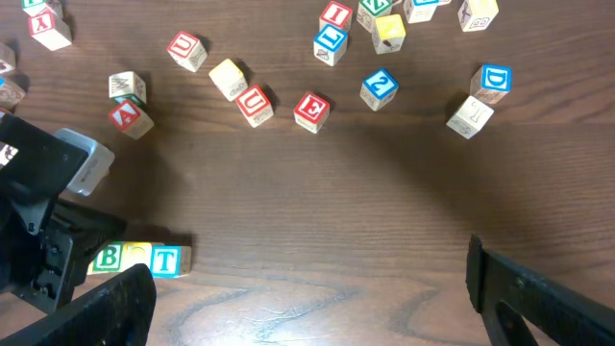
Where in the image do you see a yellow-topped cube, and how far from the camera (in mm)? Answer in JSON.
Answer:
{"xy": [137, 255], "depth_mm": 313}

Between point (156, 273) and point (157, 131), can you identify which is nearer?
point (156, 273)

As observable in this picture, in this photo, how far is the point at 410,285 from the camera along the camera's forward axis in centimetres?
32.3

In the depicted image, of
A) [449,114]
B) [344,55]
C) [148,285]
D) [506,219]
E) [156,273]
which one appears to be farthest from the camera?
[344,55]

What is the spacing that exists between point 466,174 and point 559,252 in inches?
4.76

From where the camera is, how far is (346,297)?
323mm

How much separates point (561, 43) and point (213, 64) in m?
0.436

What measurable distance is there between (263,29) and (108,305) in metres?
0.399

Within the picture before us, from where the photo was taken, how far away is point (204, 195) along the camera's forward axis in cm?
35.6

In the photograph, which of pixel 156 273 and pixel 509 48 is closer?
pixel 156 273

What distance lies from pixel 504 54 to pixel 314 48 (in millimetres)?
237

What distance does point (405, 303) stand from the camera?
1.046 feet

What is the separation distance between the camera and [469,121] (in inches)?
13.10

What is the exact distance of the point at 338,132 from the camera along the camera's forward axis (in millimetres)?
368

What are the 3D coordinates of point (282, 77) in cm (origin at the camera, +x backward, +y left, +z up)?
(-38.9, 2.8, 11.8)

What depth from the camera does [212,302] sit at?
32.8 centimetres

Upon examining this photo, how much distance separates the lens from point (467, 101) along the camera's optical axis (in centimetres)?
33.6

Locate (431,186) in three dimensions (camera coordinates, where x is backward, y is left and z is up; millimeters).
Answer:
(-347, -142, -17)
